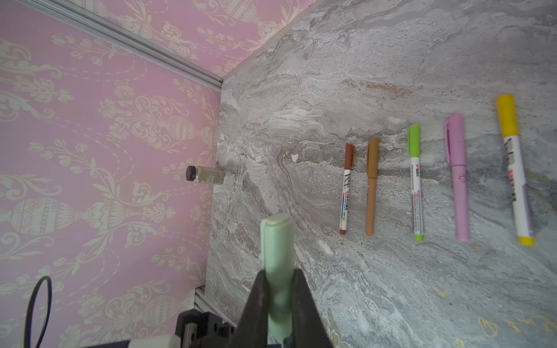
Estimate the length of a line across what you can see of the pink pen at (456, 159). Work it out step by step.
True size ≈ 13.7 cm
Opposite edges: (453, 115), (462, 241)
Size in pixels = sqrt((462 - 453)^2 + (241 - 115)^2) = 126 px
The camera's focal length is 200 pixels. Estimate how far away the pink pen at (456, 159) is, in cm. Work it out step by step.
Depth = focal length * true size / size in pixels = 200 * 13.7 / 126 = 21.7 cm
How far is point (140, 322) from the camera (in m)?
0.577
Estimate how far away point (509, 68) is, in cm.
21.3
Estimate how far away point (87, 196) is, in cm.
51.6
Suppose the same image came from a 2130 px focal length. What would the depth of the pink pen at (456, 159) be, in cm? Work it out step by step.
Depth = focal length * true size / size in pixels = 2130 * 13.7 / 126 = 231.6 cm
